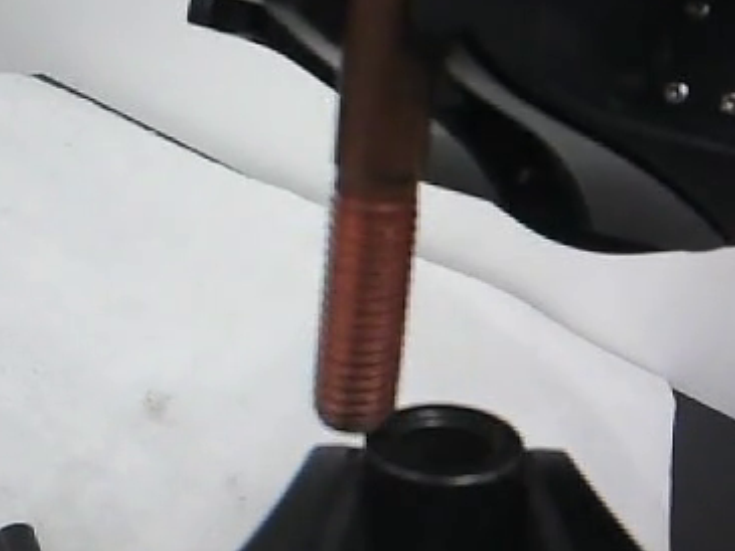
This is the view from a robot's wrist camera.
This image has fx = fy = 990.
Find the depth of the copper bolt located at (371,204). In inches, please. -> 3.8
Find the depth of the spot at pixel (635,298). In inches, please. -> 29.9
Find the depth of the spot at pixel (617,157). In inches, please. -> 4.8
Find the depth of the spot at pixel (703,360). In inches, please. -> 29.9
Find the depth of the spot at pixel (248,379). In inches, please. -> 22.7
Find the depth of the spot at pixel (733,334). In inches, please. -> 29.2
